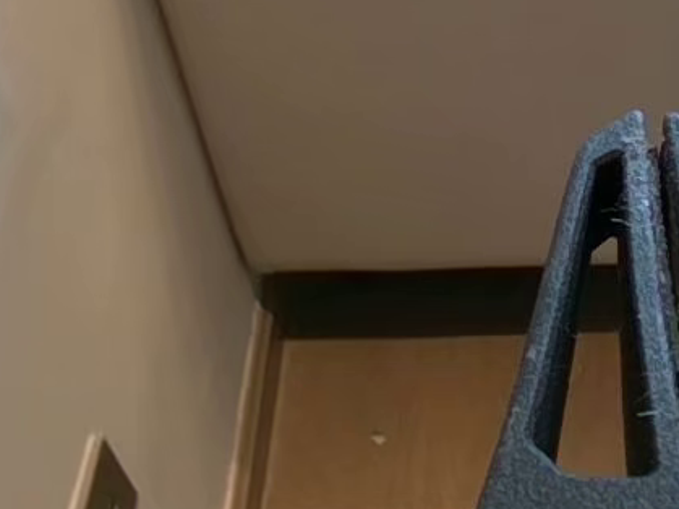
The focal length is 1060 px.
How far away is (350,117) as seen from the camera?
921 millimetres

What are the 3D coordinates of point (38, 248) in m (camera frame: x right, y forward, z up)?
(-0.162, 0.636, 0.004)

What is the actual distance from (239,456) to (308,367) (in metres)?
0.16

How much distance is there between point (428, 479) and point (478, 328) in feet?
0.63

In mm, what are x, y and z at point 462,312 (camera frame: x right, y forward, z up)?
(144, 1228, -67)

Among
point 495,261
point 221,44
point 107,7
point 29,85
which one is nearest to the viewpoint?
point 29,85

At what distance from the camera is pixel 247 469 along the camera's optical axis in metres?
1.08

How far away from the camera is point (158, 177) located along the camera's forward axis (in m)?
0.85

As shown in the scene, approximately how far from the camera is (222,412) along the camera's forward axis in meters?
1.04

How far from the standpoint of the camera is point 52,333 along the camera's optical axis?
65.6 cm

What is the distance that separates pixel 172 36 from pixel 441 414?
19.72 inches

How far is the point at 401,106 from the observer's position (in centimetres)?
90.6

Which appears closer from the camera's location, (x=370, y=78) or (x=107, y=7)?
(x=107, y=7)

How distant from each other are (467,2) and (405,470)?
51.6 cm

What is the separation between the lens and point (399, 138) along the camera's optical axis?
0.94 m

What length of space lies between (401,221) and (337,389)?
0.25m

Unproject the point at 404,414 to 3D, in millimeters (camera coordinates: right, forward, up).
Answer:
(73, 1154, -171)

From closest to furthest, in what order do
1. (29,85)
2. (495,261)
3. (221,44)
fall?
(29,85), (221,44), (495,261)

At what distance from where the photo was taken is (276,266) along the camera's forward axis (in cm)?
109.2

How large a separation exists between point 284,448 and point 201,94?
0.41 m

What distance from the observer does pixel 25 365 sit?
2.042ft

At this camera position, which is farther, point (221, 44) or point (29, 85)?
point (221, 44)

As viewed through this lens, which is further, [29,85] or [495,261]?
[495,261]
